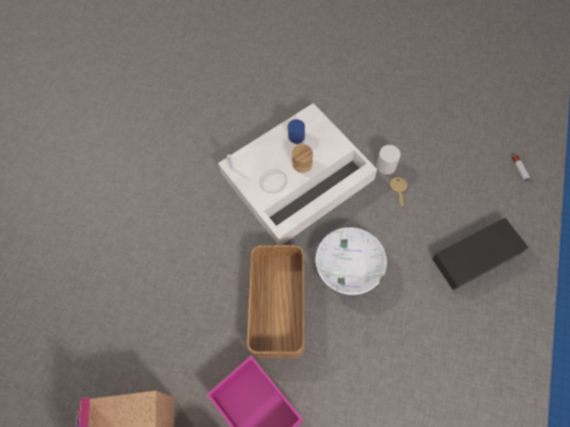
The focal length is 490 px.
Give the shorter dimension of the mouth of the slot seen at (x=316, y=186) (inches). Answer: 1.3 inches.
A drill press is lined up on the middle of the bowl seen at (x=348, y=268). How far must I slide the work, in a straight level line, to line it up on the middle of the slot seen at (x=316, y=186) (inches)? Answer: 5.0 inches.
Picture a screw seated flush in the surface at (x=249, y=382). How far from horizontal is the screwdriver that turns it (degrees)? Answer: 90°.
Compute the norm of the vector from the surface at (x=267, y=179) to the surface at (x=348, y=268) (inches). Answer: 7.4 inches.
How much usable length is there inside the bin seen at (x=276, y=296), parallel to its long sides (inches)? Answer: 5.8 inches.
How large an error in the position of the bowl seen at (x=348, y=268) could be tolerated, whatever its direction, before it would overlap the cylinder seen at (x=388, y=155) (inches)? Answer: 4.8 inches.
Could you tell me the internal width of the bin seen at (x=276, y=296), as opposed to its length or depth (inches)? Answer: 2.8 inches.
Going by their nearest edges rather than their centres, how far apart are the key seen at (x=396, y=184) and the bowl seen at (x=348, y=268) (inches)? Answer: 3.4 inches.
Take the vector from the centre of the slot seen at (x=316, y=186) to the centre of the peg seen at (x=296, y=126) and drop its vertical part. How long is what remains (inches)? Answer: 3.8 inches.
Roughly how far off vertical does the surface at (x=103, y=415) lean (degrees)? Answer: 90°.
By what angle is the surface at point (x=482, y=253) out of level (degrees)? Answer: 0°.
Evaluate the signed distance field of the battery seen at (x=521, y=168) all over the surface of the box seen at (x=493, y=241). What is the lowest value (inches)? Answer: 3.5 inches.
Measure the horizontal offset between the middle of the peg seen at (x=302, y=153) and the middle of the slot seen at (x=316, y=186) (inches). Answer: 1.8 inches.
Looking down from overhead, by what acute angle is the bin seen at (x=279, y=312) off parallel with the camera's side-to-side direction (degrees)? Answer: 89°.
